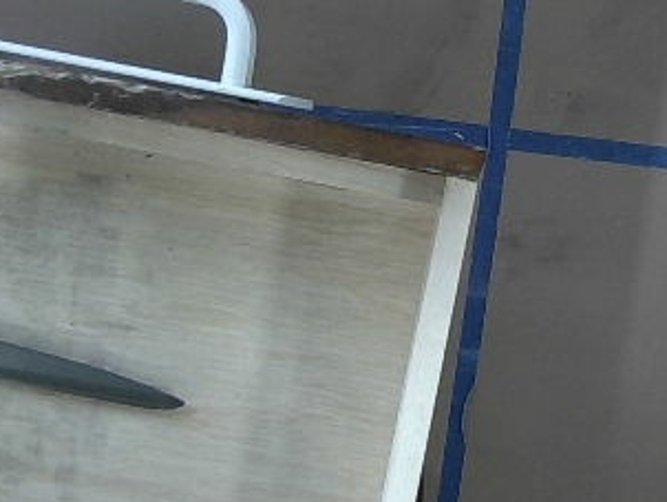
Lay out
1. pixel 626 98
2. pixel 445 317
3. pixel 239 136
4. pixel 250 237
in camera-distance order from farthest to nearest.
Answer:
pixel 626 98 → pixel 250 237 → pixel 445 317 → pixel 239 136

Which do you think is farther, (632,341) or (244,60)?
(632,341)

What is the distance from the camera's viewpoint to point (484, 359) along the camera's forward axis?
482 mm

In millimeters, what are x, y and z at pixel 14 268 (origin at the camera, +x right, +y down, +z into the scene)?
(-108, 6, 369)

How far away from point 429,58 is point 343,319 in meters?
0.146

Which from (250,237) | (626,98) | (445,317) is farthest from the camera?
(626,98)

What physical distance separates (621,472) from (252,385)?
0.216 meters

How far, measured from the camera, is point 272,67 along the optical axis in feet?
1.510

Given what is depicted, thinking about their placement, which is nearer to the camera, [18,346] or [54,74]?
[54,74]

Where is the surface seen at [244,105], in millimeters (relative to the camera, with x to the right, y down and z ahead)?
(-25, -41, 289)

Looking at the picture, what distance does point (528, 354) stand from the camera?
479 millimetres

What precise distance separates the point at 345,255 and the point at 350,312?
0.067ft

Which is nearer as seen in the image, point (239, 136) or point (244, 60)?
point (239, 136)

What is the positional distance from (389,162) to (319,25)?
0.183 meters

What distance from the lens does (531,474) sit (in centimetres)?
49.4

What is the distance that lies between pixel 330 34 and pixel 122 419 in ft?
0.618

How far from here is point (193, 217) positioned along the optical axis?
36.0 cm

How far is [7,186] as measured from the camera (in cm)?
36.6

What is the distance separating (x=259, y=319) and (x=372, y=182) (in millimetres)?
83

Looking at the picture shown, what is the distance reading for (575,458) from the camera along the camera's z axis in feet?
1.605

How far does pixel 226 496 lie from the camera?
1.223 feet

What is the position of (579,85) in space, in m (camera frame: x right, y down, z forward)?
(0.109, -0.074, 0.445)

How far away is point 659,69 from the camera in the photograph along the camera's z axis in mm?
439
